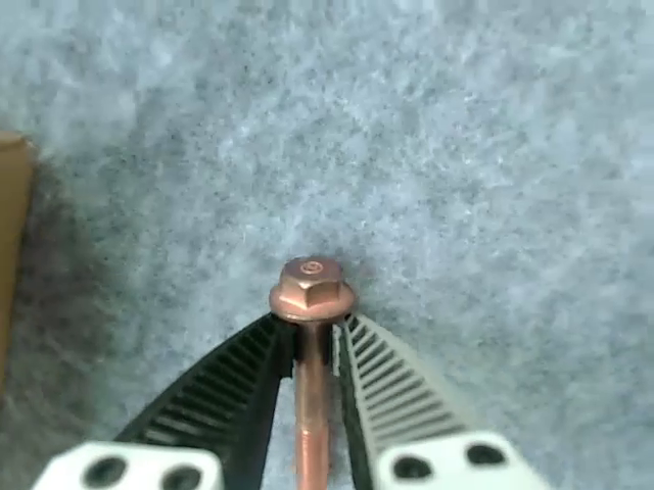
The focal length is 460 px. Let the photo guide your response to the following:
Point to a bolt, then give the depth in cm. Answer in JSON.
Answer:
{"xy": [312, 296], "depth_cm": 10.4}

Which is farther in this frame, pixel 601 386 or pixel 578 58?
pixel 601 386

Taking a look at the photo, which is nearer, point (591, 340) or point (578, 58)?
point (578, 58)

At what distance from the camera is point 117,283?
0.407 ft

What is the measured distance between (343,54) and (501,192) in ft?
0.157

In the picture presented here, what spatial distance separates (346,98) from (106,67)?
0.056 metres

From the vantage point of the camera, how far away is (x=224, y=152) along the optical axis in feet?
0.362

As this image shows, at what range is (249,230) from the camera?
116 mm

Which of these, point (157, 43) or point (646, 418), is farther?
point (646, 418)

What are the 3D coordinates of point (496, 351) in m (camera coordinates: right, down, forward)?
(0.045, 0.028, 0.122)

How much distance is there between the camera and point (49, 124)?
112 mm

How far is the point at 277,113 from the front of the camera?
0.107 m

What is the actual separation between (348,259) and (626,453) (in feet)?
0.317

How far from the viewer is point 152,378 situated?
133mm

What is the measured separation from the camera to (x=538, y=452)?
0.429 feet

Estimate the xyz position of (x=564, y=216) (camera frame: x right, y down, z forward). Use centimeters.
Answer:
(5.6, -0.7, 10.9)

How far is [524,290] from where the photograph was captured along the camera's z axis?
0.379ft

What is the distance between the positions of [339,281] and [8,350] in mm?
101
